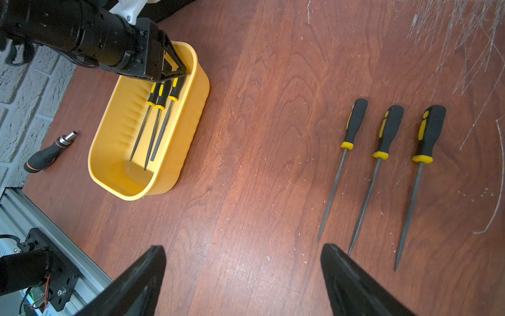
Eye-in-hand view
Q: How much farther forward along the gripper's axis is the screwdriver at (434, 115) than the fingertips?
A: 12.9 cm
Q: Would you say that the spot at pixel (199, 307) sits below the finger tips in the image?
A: yes
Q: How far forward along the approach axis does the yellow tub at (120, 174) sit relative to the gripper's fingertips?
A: 21.4 cm
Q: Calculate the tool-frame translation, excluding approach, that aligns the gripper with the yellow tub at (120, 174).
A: left by 23.2 cm / down by 8.9 cm
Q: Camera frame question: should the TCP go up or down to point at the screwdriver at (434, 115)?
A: up
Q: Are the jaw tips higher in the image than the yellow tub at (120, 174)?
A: no
